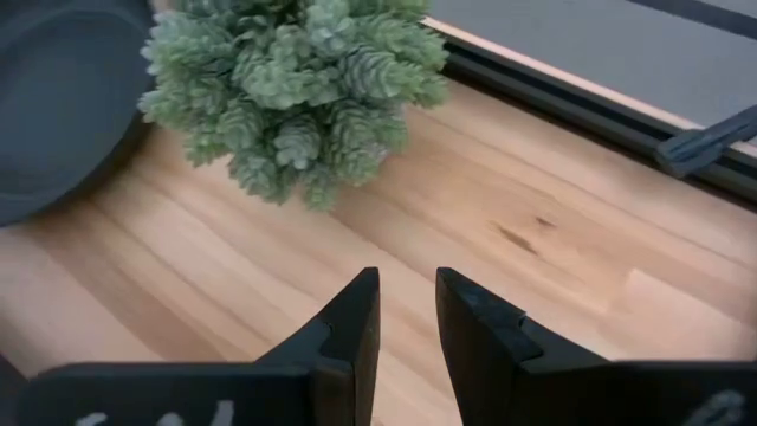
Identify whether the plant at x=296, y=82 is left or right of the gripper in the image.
In this image, the plant at x=296, y=82 sits on the gripper's left.
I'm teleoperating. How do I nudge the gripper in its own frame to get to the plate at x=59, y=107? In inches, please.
The hand-frame displacement from the fingertips to the plate at x=59, y=107 is 11.5 inches to the left, 1.1 inches up and 9.9 inches forward.
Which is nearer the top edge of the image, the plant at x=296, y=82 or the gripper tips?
The plant at x=296, y=82 is closer to the top edge than the gripper tips.
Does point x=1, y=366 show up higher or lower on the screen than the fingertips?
Point x=1, y=366 is lower in the image.
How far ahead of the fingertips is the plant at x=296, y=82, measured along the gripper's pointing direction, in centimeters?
The plant at x=296, y=82 lies ahead of the gripper tips, along the gripper axis, by 6.5 centimeters.
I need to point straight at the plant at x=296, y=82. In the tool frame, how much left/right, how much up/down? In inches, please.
The in-plane displacement from the gripper axis to the plant at x=296, y=82 amounts to 1.7 inches to the left and 2.0 inches up.
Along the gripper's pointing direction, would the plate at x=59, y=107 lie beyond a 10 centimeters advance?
Yes
